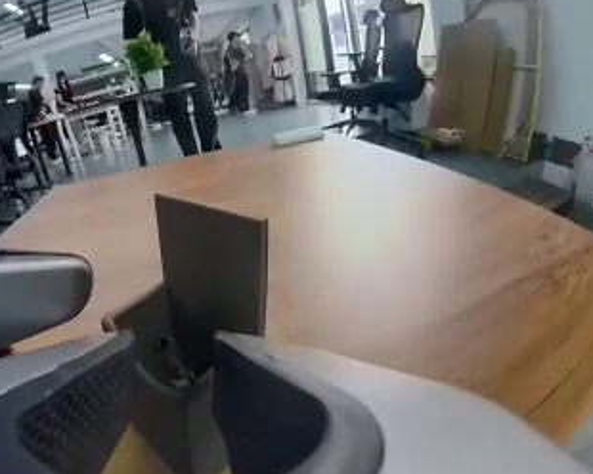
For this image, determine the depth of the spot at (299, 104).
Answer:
184.0 in
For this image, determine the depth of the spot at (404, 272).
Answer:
14.4 in
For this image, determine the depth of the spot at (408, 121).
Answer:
84.9 in
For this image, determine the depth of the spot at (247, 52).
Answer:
174.2 in
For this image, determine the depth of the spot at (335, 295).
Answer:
13.4 in
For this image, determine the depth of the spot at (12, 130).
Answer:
56.4 in
